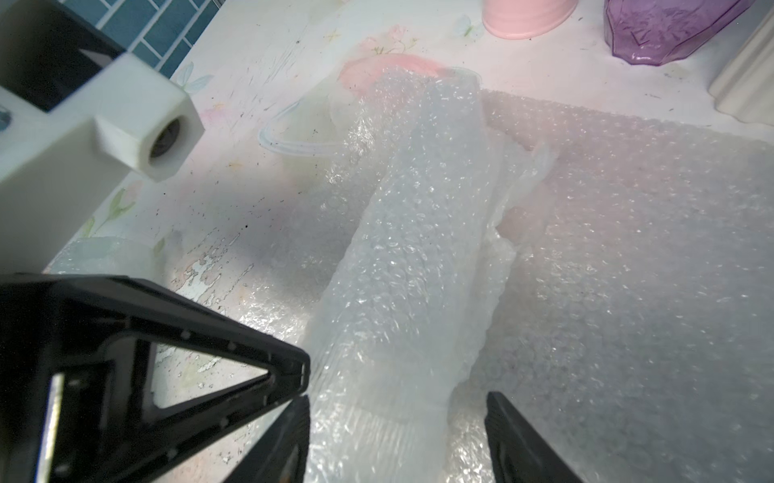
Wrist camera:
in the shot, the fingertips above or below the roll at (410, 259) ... Below.
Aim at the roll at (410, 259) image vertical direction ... Up.
